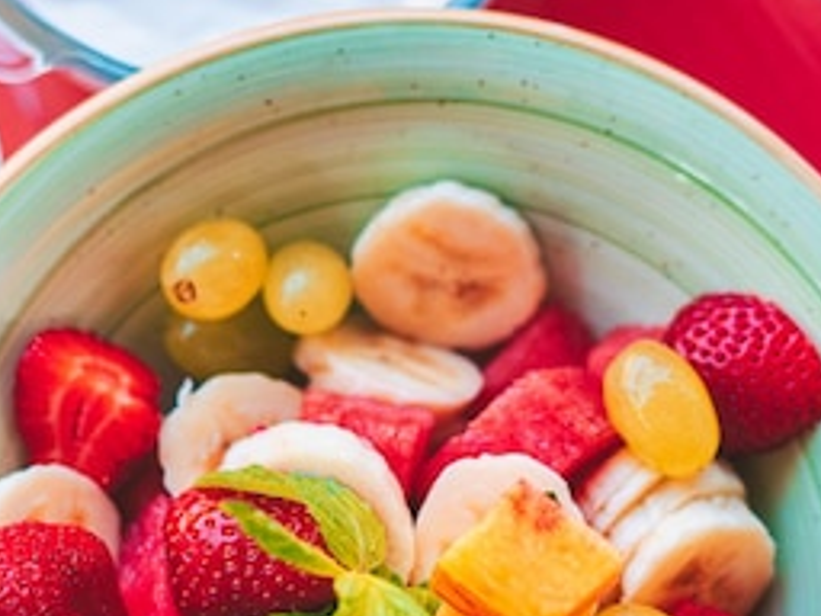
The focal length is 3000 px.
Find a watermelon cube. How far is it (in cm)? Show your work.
Pixel: (537, 425)
Edges: (424, 463), (601, 409)
Size in pixels = √((601 - 424)² + (463 - 409)²) = 185 px
Physical size ≈ 3.0 cm
Distance from the camera = focal length × physical size / size in pixels = 3000 × 3.0 / 185 = 48.6 cm
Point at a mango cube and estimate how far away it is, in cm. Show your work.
Pixel: (527, 572)
Edges: (431, 575), (620, 566)
Size in pixels = √((620 - 431)² + (575 - 566)²) = 189 px
Physical size ≈ 2.9 cm
Distance from the camera = focal length × physical size / size in pixels = 3000 × 2.9 / 189 = 46.0 cm
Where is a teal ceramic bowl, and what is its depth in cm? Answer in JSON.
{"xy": [614, 255], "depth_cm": 51.1}
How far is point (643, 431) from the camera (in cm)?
48.2
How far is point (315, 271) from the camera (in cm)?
50.9
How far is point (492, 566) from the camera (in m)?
0.459
